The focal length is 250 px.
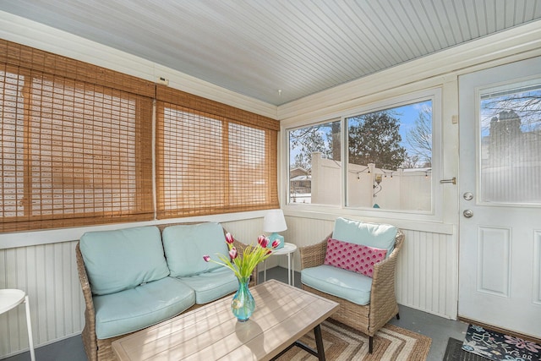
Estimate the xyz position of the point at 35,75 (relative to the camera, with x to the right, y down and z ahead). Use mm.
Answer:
(-1851, -824, 1942)

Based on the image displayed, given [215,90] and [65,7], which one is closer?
[65,7]

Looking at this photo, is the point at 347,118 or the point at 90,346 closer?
the point at 90,346

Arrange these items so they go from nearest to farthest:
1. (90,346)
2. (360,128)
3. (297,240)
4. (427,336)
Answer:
(90,346), (427,336), (360,128), (297,240)

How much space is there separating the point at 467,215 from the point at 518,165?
0.55 m

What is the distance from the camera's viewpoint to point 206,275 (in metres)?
2.35

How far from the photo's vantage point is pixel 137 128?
2.47m

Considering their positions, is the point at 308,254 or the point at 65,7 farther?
the point at 308,254

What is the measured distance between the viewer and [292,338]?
1.36m

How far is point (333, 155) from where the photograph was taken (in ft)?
10.9

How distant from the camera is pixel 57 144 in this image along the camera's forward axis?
2043 mm

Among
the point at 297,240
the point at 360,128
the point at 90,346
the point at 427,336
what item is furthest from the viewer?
the point at 297,240

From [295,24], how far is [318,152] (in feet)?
6.06

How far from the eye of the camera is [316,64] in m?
2.59

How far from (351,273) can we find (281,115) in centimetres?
251

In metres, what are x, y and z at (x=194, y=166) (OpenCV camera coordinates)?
(-0.89, -0.17, 2.89)

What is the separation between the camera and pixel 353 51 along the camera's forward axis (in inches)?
91.8

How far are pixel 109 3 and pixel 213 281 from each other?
225cm

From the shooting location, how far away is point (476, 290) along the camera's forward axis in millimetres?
2184

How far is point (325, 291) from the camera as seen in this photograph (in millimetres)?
2164

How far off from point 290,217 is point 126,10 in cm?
298

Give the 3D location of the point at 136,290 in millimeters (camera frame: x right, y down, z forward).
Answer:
(-1078, 884, 1988)

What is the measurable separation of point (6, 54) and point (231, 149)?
2112mm
